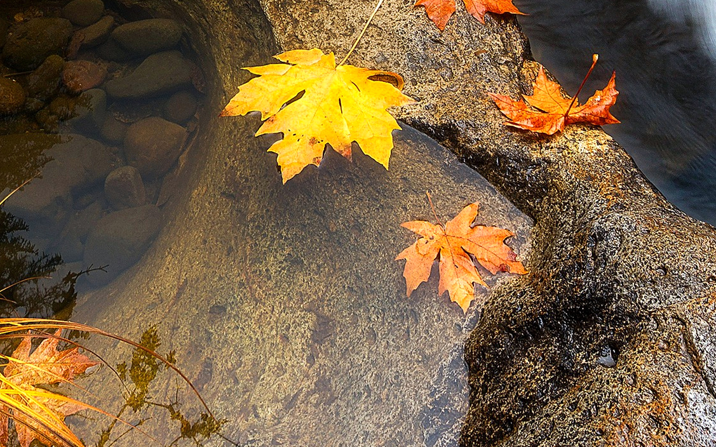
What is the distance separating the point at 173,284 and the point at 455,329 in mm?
1270

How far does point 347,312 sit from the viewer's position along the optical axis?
89.4 inches

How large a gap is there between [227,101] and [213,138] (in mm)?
190

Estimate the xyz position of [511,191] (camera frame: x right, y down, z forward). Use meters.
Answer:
(0.52, -0.11, 2.20)

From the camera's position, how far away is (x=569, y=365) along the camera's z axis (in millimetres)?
1773

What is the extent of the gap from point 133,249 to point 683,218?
7.51 ft

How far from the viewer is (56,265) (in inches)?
112

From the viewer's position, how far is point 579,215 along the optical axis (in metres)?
1.99

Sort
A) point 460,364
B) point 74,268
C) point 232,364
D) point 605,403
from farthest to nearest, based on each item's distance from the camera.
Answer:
point 74,268 → point 232,364 → point 460,364 → point 605,403

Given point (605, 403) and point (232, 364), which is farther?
point (232, 364)

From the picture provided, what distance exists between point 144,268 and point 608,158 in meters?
2.00

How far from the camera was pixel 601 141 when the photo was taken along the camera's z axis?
86.6 inches

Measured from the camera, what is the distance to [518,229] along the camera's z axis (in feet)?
7.01

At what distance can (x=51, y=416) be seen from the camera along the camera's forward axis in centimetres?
196

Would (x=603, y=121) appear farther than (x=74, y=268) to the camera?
No

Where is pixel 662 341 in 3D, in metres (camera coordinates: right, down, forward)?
(0.79, 0.31, 1.67)

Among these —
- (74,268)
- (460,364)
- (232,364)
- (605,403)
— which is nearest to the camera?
(605,403)

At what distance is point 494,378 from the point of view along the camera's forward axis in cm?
192

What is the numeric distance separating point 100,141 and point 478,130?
202 cm

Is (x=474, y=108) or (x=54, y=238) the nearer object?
(x=474, y=108)

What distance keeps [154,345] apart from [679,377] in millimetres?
1858

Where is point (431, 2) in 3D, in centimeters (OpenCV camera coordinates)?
(29, -87, 253)

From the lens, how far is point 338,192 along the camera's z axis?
2.37 metres
